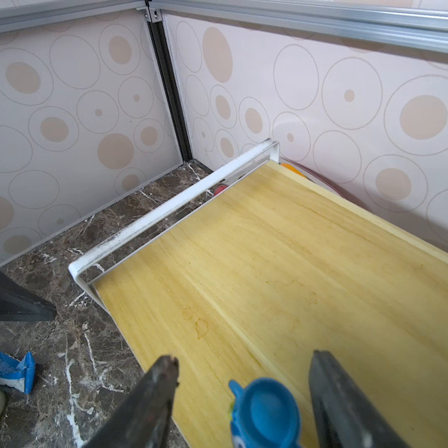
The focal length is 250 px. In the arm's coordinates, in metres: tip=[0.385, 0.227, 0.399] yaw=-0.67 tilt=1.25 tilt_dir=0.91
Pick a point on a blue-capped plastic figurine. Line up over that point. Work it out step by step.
Blue-capped plastic figurine: pixel (265, 413)
Where the gripper would land: (246, 371)
Error right in the image ~ 0.007 m
Error up in the image ~ -0.014 m
Image right, in the arm's axes = (cos(yaw), sin(yaw)) = (cos(-0.67), sin(-0.67)) = (0.784, -0.621)
Image up, in the arm's axes = (-sin(yaw), cos(yaw)) = (0.621, 0.784)
Move = error right * image right + error up * image up = 0.007 * (0.784, -0.621) + (-0.014) * (0.621, 0.784) = (-0.003, -0.015) m
Target = tip + move = (0.385, 0.227) + (-0.003, -0.015) = (0.382, 0.212) m
Distance to move = sqrt((-0.003)**2 + (-0.015)**2) = 0.015 m
Lined up already (within 0.02 m)? 0.015 < 0.02, so yes
